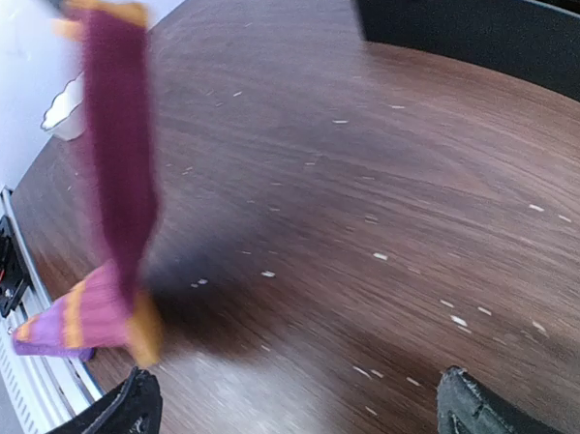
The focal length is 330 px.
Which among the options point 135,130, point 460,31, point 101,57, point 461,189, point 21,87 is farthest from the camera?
point 21,87

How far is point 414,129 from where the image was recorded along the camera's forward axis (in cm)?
22.7

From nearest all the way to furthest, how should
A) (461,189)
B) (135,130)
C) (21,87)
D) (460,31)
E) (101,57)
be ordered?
1. (101,57)
2. (135,130)
3. (461,189)
4. (460,31)
5. (21,87)

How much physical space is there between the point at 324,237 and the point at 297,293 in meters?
0.04

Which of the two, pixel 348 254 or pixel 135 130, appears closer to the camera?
pixel 135 130

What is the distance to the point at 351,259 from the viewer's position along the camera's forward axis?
0.649ft

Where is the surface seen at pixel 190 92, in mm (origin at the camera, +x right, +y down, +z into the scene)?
(-115, -144, 349)

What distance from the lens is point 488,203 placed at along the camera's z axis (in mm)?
183

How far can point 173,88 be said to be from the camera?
367 millimetres

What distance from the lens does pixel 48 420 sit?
0.673 ft

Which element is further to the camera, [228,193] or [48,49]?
[48,49]

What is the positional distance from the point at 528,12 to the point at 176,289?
332 mm

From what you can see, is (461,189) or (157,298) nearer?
(461,189)

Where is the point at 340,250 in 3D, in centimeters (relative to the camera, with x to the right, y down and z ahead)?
(3.1, 2.1, 20.3)

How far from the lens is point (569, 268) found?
146 millimetres

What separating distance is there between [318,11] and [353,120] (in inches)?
8.16

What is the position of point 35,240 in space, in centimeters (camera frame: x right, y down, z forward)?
(-32.8, 3.0, 33.5)

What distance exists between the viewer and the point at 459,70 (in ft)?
0.79

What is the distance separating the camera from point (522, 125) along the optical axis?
0.649ft

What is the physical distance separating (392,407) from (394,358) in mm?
28

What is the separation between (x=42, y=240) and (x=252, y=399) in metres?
0.33

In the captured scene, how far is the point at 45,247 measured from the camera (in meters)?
0.32

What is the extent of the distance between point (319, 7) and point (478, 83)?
0.24 metres
